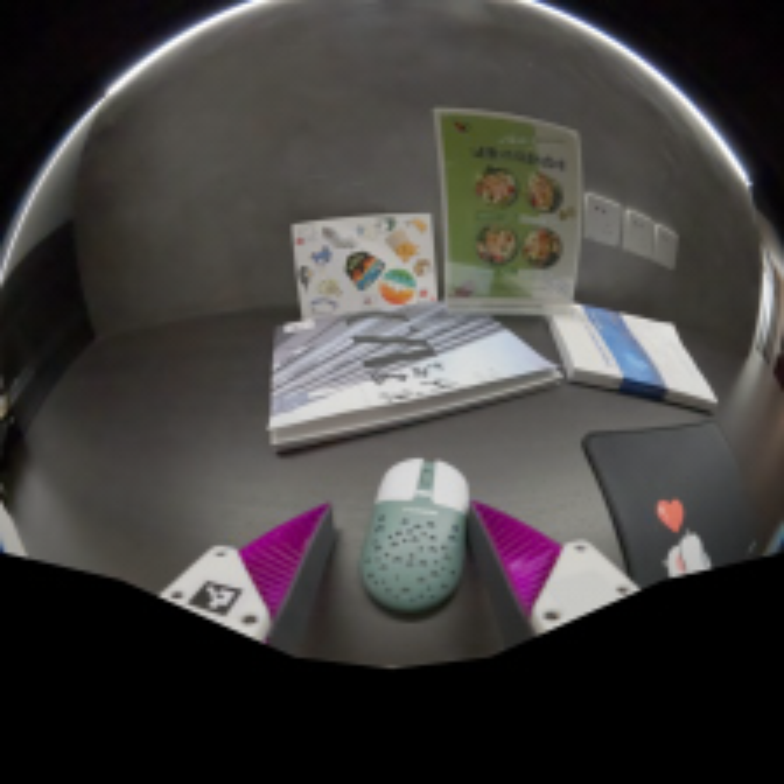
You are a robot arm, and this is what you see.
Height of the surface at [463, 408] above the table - 0 cm
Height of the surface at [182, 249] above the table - 15 cm
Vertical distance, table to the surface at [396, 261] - 8 cm
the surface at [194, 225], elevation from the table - 19 cm
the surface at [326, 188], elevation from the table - 20 cm
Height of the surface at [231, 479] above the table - 0 cm
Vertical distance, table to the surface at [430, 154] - 25 cm
